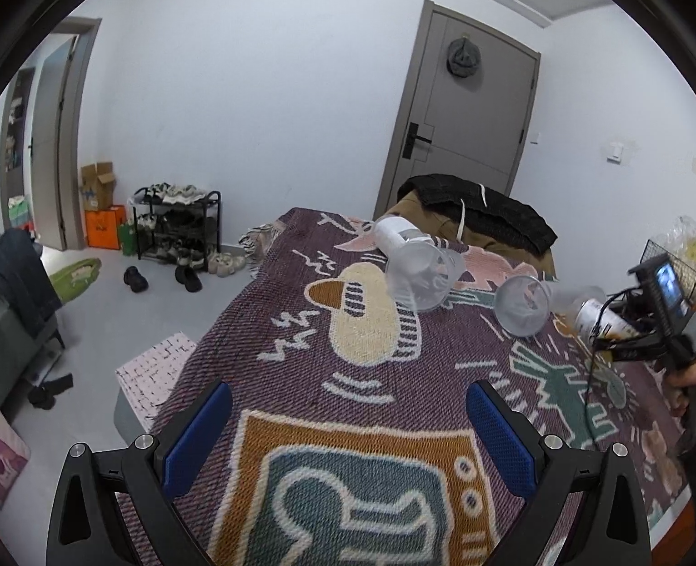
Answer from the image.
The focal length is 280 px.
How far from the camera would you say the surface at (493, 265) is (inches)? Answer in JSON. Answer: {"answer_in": 20.6}
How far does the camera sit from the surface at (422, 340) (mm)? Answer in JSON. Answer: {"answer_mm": 294}
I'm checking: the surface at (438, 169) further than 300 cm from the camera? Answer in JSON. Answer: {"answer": false}
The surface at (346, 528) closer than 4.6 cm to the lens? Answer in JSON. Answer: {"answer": false}
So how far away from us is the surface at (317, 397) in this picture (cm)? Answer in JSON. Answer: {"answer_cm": 20.1}
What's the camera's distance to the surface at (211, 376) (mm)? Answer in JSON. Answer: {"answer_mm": 171}
